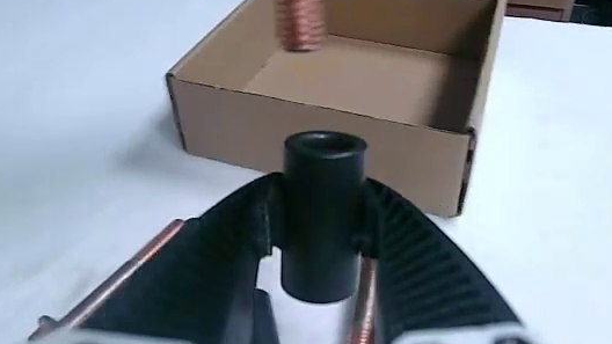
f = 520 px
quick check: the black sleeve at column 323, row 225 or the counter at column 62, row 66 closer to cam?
the black sleeve
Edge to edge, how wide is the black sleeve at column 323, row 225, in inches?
~0.7 inches
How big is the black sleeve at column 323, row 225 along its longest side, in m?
~0.043 metres
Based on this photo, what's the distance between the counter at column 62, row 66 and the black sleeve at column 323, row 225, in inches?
~12.3 inches
